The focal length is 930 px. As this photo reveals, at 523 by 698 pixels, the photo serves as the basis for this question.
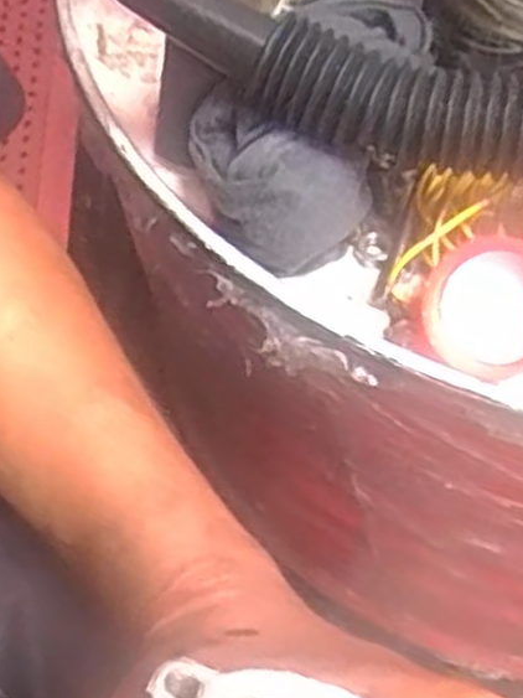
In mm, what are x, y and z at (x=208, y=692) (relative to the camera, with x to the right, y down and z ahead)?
(-10, 64, 174)

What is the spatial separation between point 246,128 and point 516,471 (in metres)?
0.156

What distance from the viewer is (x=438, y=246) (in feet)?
1.059

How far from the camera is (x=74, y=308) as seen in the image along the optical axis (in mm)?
314

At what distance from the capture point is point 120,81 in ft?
1.327

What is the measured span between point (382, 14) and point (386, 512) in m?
0.217

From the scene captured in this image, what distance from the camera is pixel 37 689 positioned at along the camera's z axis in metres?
0.315

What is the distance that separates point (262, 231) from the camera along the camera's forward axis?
1.037 feet

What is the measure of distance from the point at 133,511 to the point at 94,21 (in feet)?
0.847

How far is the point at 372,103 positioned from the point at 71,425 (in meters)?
0.137

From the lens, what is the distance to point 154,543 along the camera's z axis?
25.0 centimetres

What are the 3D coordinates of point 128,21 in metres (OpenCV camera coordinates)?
(-0.060, -0.147, 0.415)

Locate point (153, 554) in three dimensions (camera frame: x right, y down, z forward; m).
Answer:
(-0.029, 0.055, 0.247)

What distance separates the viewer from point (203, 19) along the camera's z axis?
29.7 centimetres

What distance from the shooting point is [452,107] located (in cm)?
28.7

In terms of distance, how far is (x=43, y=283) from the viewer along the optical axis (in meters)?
0.314

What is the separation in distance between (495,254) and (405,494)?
0.430ft

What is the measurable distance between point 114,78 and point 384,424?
0.629 feet
